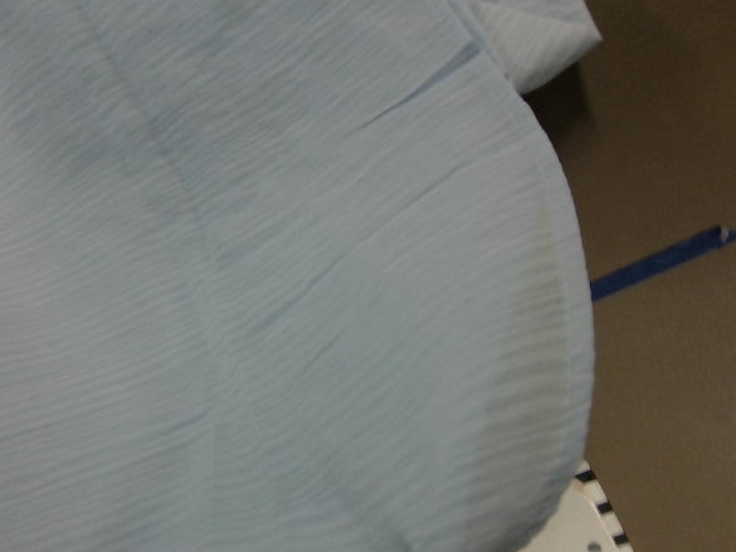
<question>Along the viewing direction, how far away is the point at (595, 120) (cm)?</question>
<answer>26.8</answer>
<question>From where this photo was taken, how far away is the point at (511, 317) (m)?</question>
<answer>0.179</answer>
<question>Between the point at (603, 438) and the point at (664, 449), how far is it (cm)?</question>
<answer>3.0</answer>
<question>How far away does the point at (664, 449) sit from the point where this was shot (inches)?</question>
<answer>11.2</answer>
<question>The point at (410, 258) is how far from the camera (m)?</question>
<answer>0.205</answer>
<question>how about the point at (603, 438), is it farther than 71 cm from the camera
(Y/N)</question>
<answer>N.</answer>
